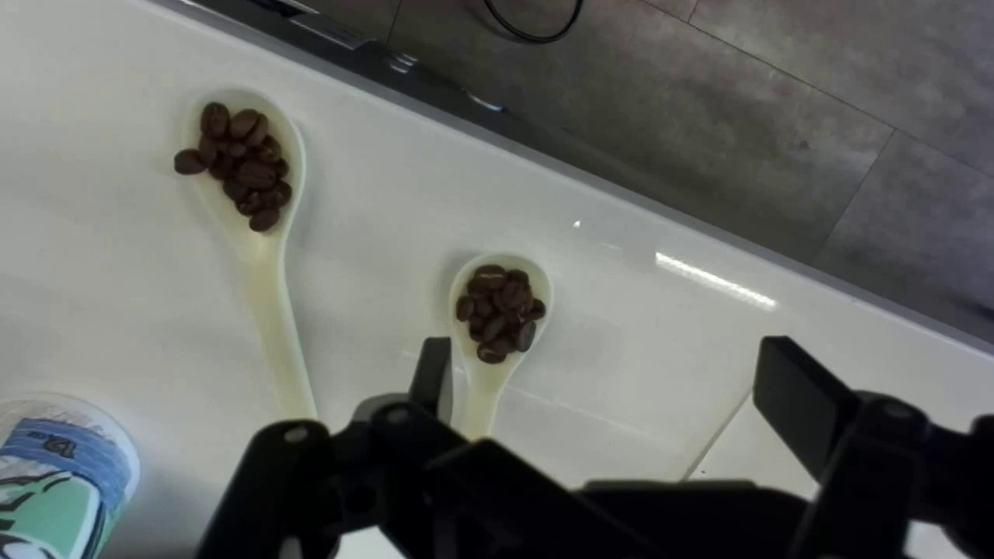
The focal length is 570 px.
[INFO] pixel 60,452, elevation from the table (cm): 2.7
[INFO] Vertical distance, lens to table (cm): 19.1
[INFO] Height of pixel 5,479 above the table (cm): 4.7
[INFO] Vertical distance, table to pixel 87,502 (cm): 3.5
